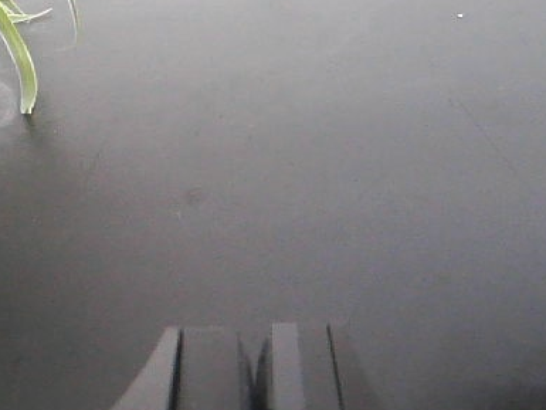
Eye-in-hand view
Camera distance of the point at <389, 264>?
32.6 cm
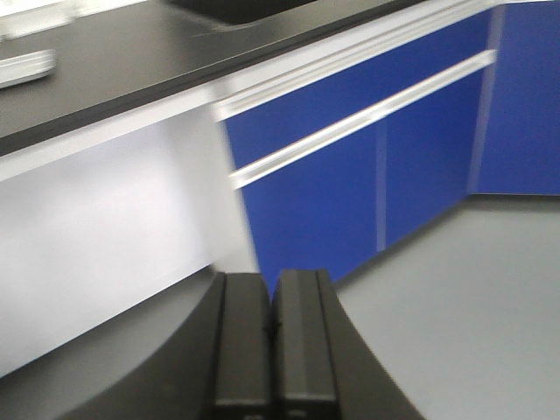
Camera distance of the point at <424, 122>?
106.1 cm
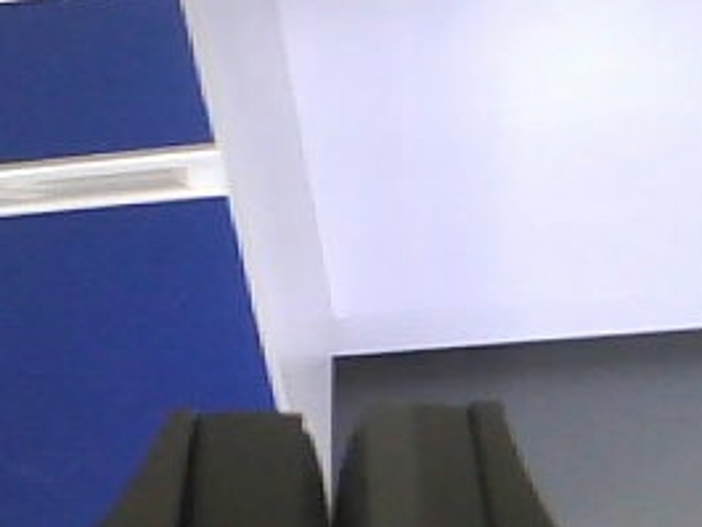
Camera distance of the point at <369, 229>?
125.9 cm
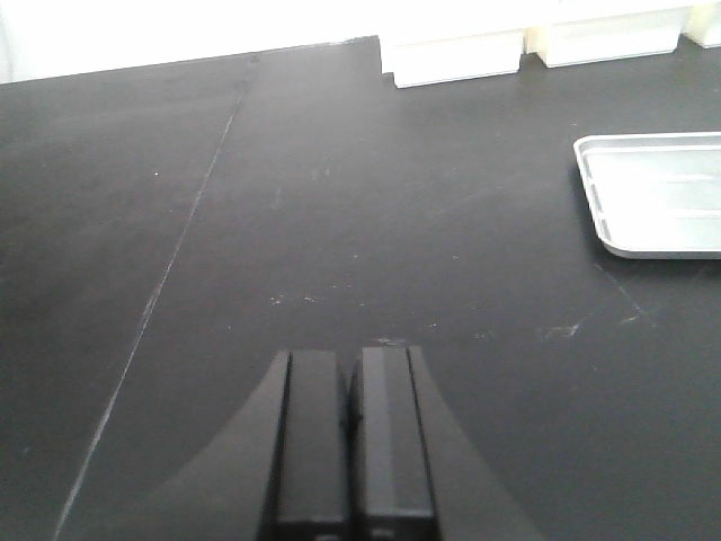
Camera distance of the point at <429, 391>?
9.8 cm
